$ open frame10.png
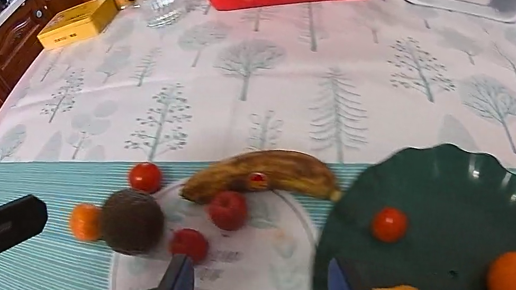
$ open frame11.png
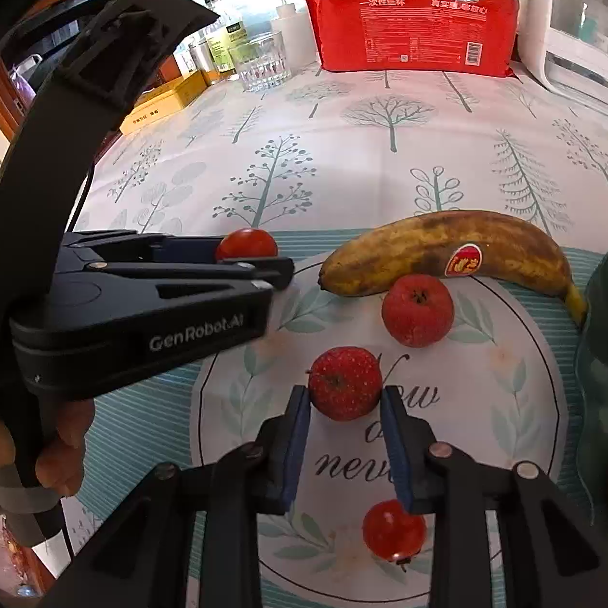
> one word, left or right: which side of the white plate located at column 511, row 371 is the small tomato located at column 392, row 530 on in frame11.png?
left
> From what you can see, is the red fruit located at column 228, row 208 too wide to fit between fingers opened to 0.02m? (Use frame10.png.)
yes
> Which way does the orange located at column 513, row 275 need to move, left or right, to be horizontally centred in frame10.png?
left
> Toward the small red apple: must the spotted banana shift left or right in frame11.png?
left
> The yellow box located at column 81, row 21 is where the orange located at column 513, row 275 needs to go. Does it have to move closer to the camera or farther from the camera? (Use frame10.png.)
farther
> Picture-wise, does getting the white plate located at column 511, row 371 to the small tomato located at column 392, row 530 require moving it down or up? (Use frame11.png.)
down
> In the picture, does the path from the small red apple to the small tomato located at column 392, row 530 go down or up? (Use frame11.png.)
down
